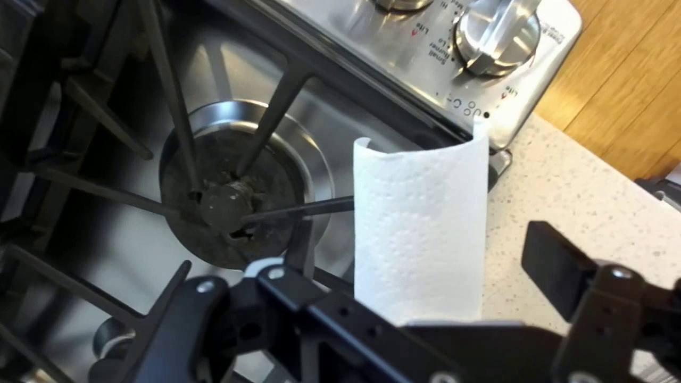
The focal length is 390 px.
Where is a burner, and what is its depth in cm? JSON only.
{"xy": [227, 243], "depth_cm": 32.2}
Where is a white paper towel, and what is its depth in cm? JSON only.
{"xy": [419, 188], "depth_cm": 19.6}
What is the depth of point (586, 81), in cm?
84.9
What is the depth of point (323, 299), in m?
0.096
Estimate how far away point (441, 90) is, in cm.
24.6
